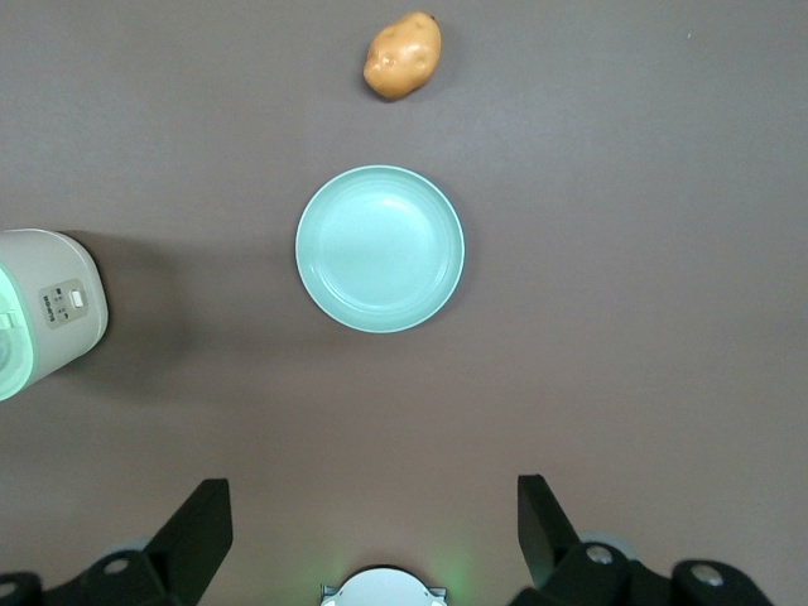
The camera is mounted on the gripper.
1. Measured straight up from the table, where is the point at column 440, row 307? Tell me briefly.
Relative to the table, the height of the point at column 440, row 307 is 0.021 m.
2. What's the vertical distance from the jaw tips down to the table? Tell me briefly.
The tool tip's height over the table is 0.456 m.
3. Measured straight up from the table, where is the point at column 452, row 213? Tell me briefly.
Measured up from the table, the point at column 452, row 213 is at 0.022 m.
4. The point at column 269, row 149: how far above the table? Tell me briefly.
Relative to the table, the height of the point at column 269, row 149 is 0.000 m.
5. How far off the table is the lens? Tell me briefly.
The lens's height over the table is 0.594 m.
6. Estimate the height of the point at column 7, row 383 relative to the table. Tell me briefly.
Relative to the table, the height of the point at column 7, row 383 is 0.162 m.
